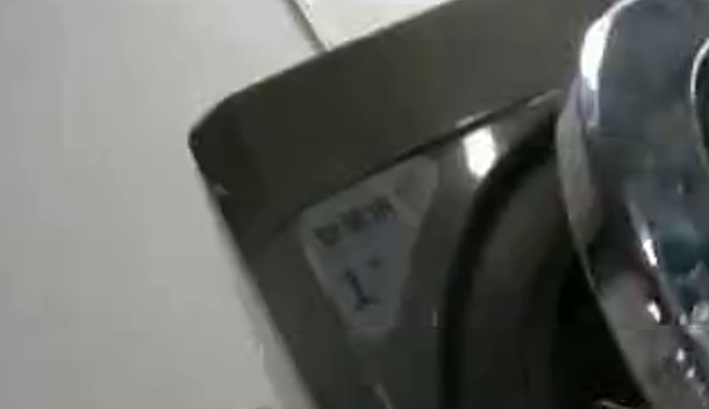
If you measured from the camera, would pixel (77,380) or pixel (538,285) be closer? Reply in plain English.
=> Of pixel (77,380) and pixel (538,285), the camera is closer to pixel (538,285).
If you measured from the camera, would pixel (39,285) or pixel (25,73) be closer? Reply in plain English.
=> Of pixel (39,285) and pixel (25,73), the camera is closer to pixel (39,285).
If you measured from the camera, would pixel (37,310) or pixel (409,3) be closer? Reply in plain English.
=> Of pixel (37,310) and pixel (409,3), the camera is closer to pixel (37,310).
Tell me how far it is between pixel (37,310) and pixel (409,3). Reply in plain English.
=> The real-world distance between pixel (37,310) and pixel (409,3) is approximately 111 centimeters.
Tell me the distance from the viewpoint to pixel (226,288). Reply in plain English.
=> The estimated depth of pixel (226,288) from the camera is 144 centimeters.
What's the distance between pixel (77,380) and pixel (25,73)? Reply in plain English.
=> The 3D distance between pixel (77,380) and pixel (25,73) comes to 75 centimeters.
